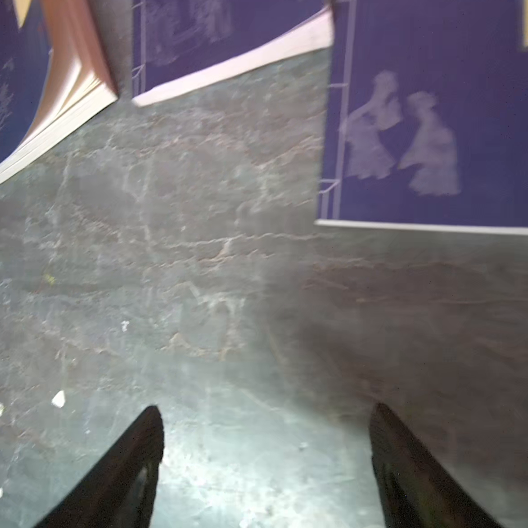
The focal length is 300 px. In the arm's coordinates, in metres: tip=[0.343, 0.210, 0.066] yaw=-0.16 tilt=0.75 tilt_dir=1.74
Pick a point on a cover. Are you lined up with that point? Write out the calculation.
Cover: pixel (1, 45)
Spot straight below the gripper: (299, 395)
Offset right in the image ≈ -0.227 m
Offset up in the image ≈ 0.230 m
Image right, in the arm's axes = (cos(yaw), sin(yaw)) = (cos(-0.16), sin(-0.16)) = (0.987, -0.159)
Image up, in the arm's axes = (-sin(yaw), cos(yaw)) = (0.159, 0.987)
Move = offset right · image right + offset up · image up = -0.227 · (0.987, -0.159) + 0.230 · (0.159, 0.987) = (-0.187, 0.263) m
New position = tip + move = (0.343, 0.210) + (-0.187, 0.263) = (0.156, 0.473) m
Distance to move = √((-0.187)² + 0.263²) = 0.323 m
Lined up (within 0.02 m)? 0.323 ≥ 0.02, so no
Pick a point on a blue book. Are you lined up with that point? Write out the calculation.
Blue book: pixel (33, 80)
Spot straight below the gripper: (299, 395)
Offset right in the image ≈ -0.164 m
Offset up in the image ≈ 0.175 m
Image right, in the arm's axes = (cos(yaw), sin(yaw)) = (cos(-0.16), sin(-0.16)) = (0.987, -0.159)
Image up, in the arm's axes = (-sin(yaw), cos(yaw)) = (0.159, 0.987)
Move = offset right · image right + offset up · image up = -0.164 · (0.987, -0.159) + 0.175 · (0.159, 0.987) = (-0.134, 0.199) m
New position = tip + move = (0.343, 0.210) + (-0.134, 0.199) = (0.209, 0.409) m
Distance to move = √((-0.134)² + 0.199²) = 0.240 m
Lined up (within 0.02 m)? 0.240 ≥ 0.02, so no
